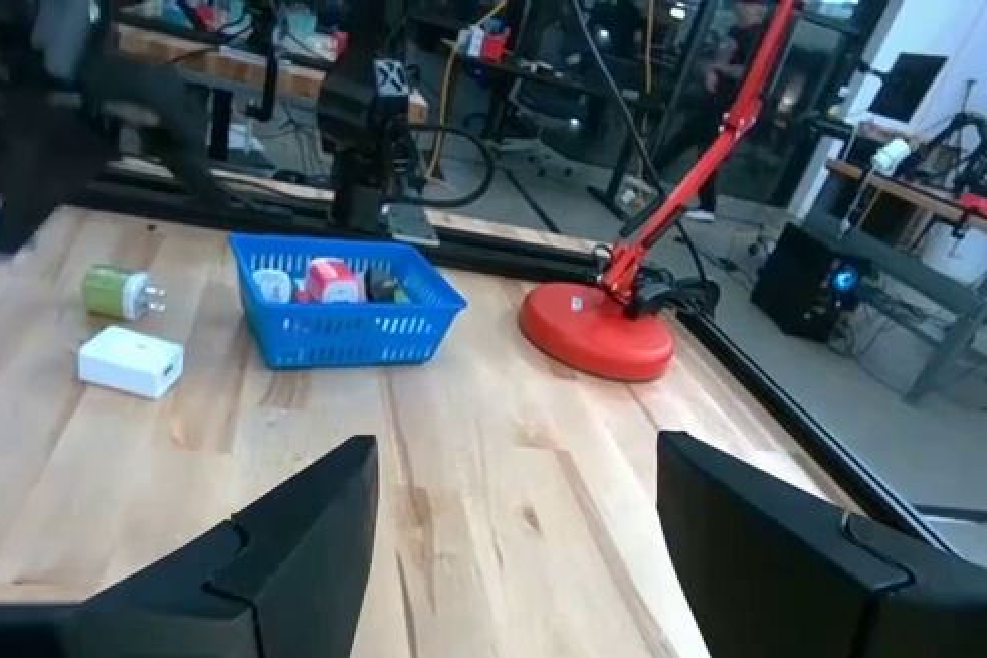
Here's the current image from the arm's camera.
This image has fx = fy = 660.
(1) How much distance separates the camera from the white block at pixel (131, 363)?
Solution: 38.1 cm
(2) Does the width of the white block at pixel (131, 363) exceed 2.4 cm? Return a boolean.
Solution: true
